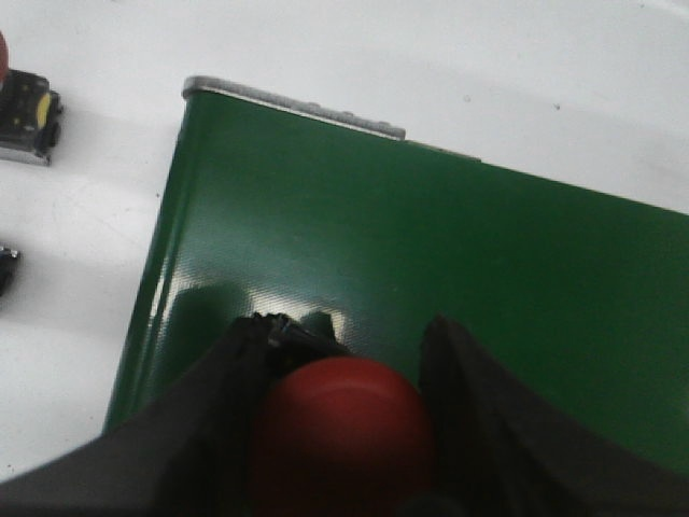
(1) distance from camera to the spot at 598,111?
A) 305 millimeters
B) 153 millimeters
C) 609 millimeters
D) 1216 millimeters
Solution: A) 305 millimeters
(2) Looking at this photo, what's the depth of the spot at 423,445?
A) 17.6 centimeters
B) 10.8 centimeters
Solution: B) 10.8 centimeters
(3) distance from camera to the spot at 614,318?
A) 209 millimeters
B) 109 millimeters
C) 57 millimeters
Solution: A) 209 millimeters
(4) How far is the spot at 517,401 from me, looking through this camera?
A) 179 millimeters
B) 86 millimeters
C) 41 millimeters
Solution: B) 86 millimeters
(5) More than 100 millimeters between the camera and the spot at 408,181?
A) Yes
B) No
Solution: A) Yes
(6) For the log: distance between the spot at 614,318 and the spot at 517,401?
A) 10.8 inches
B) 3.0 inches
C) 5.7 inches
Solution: C) 5.7 inches
